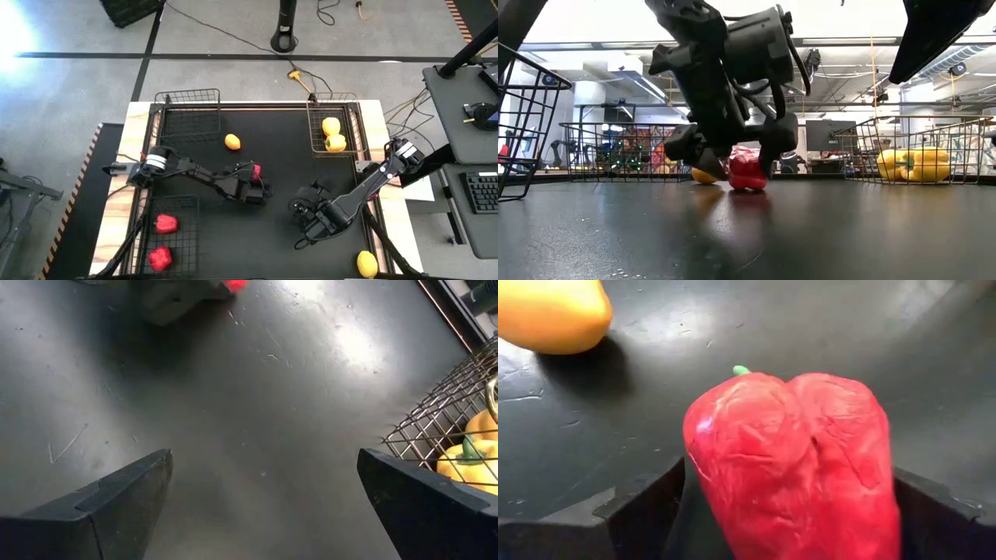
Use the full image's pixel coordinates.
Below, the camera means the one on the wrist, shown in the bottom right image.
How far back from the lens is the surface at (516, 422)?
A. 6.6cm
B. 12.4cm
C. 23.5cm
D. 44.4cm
B
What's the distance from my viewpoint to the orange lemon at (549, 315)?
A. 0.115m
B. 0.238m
A
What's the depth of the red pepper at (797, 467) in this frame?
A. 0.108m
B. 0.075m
B
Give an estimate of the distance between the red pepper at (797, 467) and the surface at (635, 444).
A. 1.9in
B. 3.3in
B
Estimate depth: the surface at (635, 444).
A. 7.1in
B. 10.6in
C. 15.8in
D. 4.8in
D
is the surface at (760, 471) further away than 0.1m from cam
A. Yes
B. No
B
